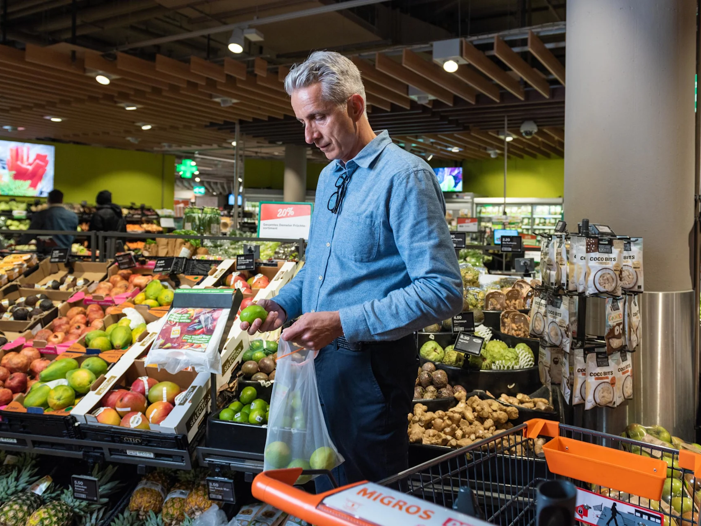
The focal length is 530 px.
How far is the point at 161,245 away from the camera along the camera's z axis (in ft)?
16.3

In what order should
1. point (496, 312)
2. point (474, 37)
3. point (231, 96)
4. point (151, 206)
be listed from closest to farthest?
point (496, 312)
point (474, 37)
point (231, 96)
point (151, 206)

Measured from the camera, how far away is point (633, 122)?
8.53 feet

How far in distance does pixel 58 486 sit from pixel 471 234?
9400 mm

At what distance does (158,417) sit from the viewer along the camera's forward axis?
2.14m

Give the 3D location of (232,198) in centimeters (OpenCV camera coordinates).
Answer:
(-439, -240, 1981)

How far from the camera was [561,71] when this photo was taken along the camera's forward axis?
21.7 ft

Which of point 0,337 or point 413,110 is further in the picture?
point 413,110

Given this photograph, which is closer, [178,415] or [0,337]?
[178,415]

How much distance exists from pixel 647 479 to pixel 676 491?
1020 mm

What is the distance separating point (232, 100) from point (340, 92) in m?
6.79

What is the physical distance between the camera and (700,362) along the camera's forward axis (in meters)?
3.00

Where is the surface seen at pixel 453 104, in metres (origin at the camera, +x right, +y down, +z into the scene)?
(1.58, -2.44, 8.18)

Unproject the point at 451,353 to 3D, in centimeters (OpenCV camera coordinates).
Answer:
(57, 51, 299)

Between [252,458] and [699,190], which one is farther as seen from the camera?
[699,190]

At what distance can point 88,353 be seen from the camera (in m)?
2.68

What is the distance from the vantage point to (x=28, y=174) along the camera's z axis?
11.9 meters

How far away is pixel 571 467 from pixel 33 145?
1368 centimetres

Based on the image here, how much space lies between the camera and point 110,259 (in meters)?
4.19

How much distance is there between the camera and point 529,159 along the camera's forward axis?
15.0 meters

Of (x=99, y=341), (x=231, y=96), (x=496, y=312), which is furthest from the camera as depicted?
(x=231, y=96)

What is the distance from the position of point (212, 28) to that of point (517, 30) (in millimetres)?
3515

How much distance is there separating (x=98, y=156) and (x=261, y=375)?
12860 mm
